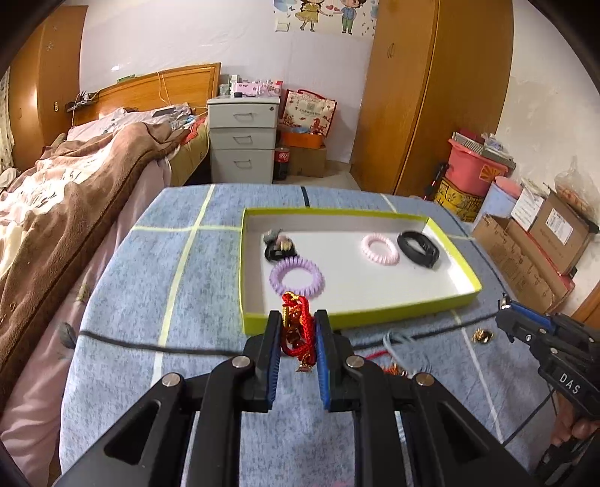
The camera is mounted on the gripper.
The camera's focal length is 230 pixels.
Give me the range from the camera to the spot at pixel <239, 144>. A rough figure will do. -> 115 centimeters.
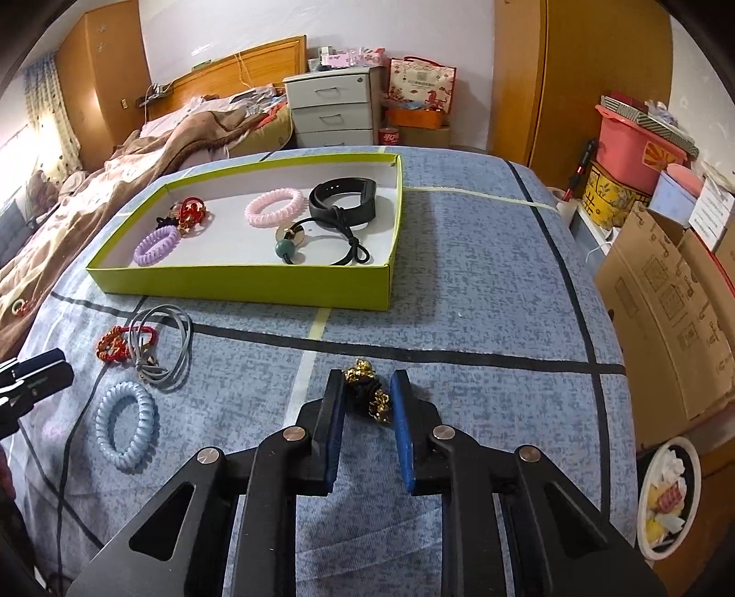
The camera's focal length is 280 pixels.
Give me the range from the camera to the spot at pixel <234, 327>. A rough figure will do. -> 15 centimeters.
